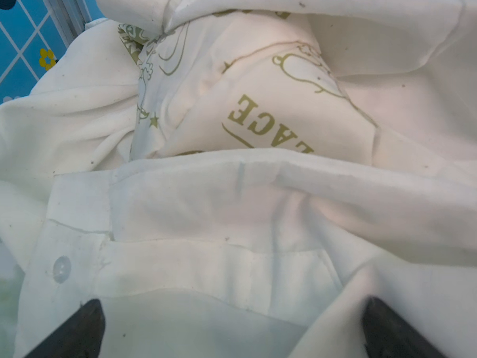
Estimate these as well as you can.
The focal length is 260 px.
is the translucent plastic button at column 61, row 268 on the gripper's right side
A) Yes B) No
B
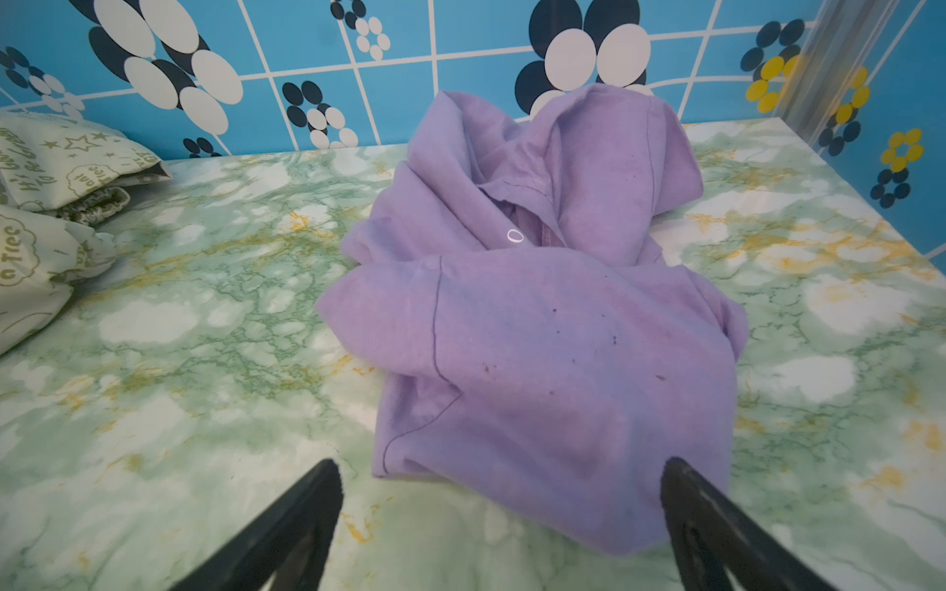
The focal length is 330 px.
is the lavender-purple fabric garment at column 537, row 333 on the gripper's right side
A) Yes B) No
A
